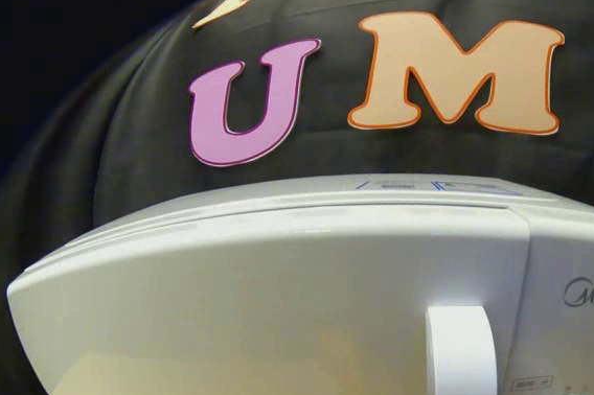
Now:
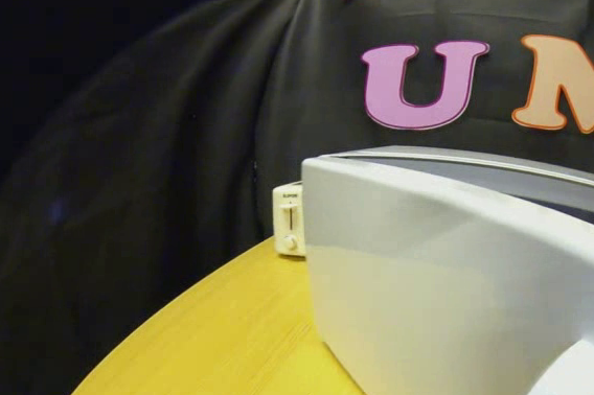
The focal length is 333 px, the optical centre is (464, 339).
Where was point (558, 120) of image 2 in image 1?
[410, 113]
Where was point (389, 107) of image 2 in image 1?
[213, 141]
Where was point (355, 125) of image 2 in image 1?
[185, 173]
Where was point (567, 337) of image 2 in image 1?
moved
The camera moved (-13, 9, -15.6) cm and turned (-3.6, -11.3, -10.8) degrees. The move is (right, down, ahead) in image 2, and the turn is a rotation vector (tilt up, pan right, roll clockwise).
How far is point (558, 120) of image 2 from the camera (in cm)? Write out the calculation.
Match in image 1: (410, 113)
Lens distortion: too large to triangulate
Depth ≈ 56.2 cm
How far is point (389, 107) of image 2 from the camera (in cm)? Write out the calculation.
Match in image 1: (213, 141)
Lens distortion: too large to triangulate
Depth ≈ 59.4 cm
